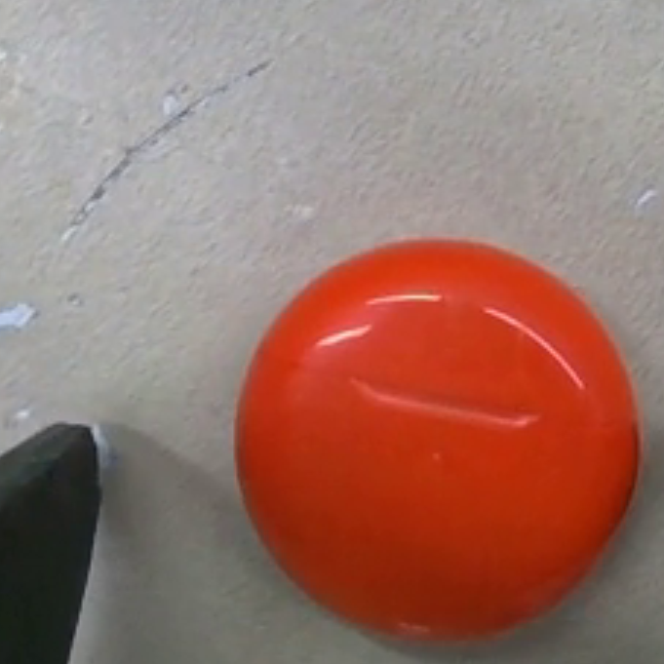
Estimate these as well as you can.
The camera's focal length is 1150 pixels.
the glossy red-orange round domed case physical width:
5 cm
